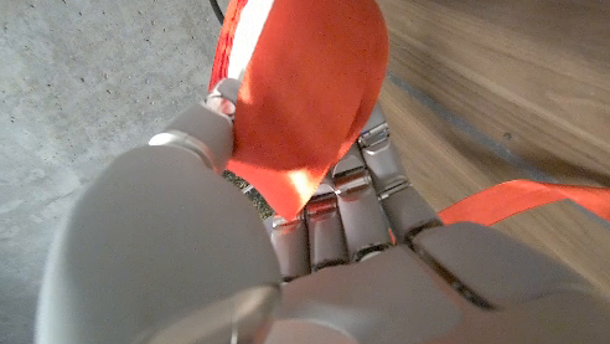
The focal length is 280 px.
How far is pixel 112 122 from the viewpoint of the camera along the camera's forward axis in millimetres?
740

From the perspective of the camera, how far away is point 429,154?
572 mm

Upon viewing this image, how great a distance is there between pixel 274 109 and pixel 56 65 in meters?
0.794

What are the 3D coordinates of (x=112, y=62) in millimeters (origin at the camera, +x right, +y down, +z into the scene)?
(-474, -244, 667)

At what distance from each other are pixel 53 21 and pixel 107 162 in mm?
347

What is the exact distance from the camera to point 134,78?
71.0 cm

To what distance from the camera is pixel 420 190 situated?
26.20 inches

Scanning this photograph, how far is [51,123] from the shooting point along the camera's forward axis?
2.207 ft

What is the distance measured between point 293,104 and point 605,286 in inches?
18.94

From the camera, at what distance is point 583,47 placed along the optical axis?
28.0cm

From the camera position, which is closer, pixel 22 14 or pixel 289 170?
pixel 289 170

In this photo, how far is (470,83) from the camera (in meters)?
0.409

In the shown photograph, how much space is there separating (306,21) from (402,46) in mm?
465

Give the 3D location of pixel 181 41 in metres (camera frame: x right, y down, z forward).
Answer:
(-0.320, -0.305, 0.717)

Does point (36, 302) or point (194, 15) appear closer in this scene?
point (194, 15)

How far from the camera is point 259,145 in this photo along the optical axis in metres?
0.099

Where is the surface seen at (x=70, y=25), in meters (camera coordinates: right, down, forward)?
(-0.514, -0.292, 0.593)

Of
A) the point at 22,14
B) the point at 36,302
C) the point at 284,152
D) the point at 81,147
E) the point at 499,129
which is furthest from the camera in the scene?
the point at 36,302

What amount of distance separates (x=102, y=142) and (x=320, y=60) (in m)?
0.880

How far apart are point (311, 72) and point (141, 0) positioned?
73.1cm

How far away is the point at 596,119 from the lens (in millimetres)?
293

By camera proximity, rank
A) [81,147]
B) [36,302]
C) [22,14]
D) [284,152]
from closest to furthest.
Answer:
1. [284,152]
2. [22,14]
3. [81,147]
4. [36,302]

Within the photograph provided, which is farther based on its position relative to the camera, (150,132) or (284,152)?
(150,132)
